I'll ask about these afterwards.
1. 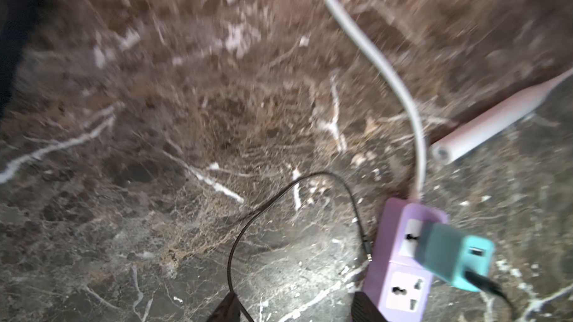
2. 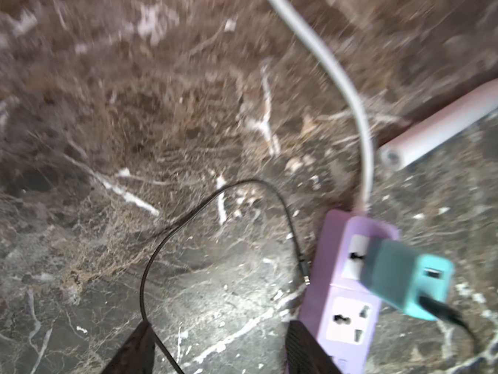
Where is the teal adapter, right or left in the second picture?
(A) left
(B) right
(B)
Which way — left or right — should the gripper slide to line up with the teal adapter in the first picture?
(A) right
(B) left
(A)
